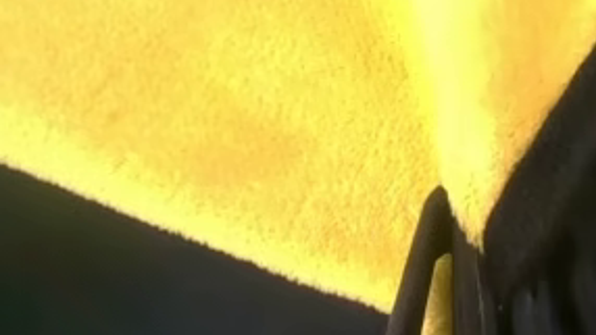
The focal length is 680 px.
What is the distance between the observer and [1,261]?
293 millimetres

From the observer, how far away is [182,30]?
0.183 m

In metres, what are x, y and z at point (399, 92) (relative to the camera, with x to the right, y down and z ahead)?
(0.023, -0.017, 0.153)

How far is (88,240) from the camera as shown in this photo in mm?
267

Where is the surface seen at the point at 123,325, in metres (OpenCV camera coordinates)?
(-0.063, 0.059, 0.265)

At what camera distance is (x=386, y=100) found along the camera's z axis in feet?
0.507

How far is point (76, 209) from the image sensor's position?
0.879 feet

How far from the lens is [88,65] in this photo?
195mm

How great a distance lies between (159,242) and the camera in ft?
0.819

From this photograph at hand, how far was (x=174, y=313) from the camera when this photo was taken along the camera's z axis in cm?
25.1

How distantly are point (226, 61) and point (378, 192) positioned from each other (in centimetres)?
5.3

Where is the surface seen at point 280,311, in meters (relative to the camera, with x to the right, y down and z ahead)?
(-0.005, 0.048, 0.228)

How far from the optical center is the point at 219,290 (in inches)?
9.41
